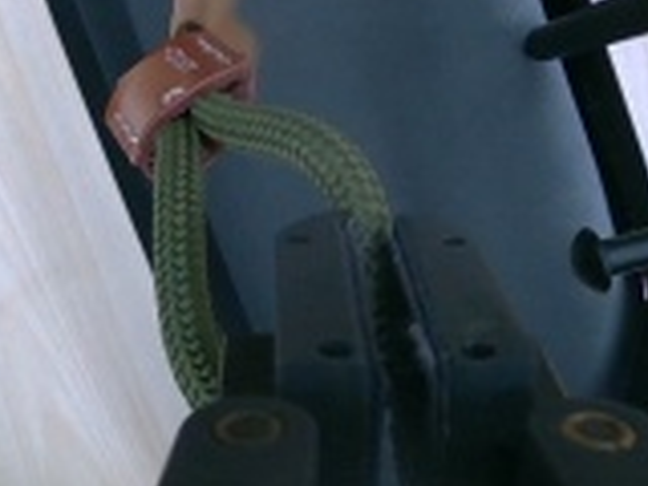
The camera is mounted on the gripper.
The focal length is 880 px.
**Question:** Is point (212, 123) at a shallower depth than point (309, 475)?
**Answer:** no

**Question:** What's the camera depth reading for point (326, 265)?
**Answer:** 0.100 m

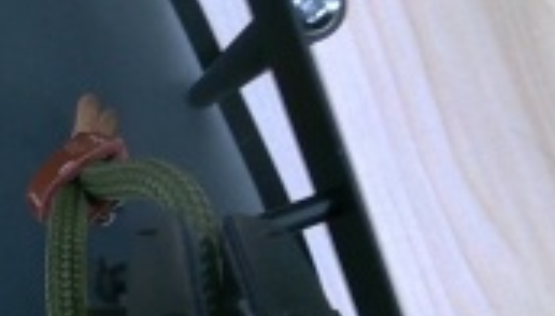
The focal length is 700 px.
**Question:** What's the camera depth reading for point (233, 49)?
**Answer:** 0.197 m

